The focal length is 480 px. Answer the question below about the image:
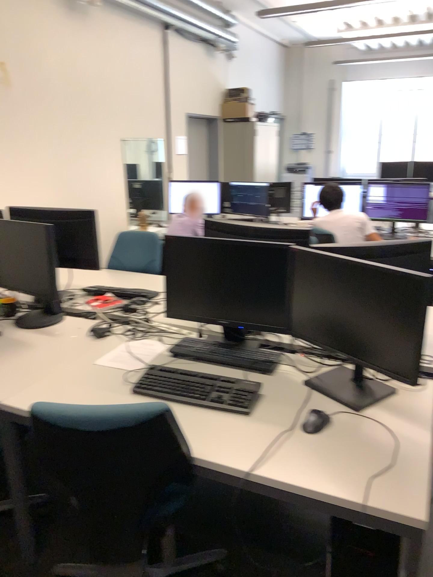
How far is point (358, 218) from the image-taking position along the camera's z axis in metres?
4.09

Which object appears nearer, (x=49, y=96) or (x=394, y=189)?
(x=49, y=96)

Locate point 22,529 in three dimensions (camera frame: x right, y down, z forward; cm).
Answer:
(-74, 96, 185)

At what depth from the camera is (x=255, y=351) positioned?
2070mm

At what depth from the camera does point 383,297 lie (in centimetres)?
156

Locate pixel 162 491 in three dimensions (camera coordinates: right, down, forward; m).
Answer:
(-0.16, 0.64, 1.48)

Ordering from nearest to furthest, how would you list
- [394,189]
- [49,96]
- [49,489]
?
[49,489] → [49,96] → [394,189]

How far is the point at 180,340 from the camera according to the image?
2.19 metres

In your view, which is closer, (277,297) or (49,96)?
(277,297)

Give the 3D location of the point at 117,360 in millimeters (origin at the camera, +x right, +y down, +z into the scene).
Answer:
(-411, 329, 2012)

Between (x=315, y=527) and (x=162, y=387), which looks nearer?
(x=162, y=387)

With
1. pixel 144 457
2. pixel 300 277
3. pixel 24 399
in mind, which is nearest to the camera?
pixel 144 457

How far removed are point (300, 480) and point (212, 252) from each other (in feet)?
3.27

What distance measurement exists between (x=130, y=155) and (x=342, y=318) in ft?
12.2

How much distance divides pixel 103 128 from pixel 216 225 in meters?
2.59

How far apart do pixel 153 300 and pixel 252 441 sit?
4.84 ft

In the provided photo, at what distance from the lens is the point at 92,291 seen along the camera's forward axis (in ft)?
9.71

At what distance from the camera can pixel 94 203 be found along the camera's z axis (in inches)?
177

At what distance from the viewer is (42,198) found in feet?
12.7

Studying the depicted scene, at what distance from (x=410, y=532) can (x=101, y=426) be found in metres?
0.81

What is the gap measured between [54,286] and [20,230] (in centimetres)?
33

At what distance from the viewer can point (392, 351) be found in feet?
5.11

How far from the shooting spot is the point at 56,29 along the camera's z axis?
12.5 feet
